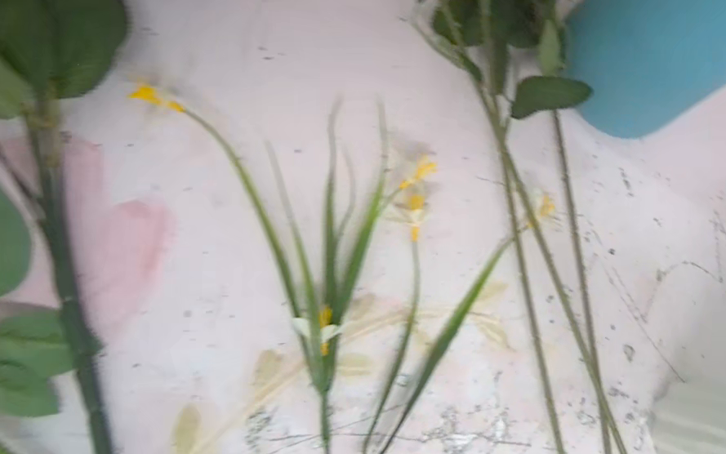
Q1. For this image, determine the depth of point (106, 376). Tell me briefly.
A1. Looks like 31.4 centimeters.

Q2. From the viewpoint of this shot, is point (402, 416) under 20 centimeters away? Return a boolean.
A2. False

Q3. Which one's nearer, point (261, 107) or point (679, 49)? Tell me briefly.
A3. Point (679, 49) is the nearer one.

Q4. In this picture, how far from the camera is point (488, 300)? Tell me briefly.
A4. The depth is 33.2 centimeters.

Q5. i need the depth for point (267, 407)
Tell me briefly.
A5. Approximately 31.6 centimeters.

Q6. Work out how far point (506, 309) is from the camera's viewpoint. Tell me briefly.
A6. 33.3 centimeters.

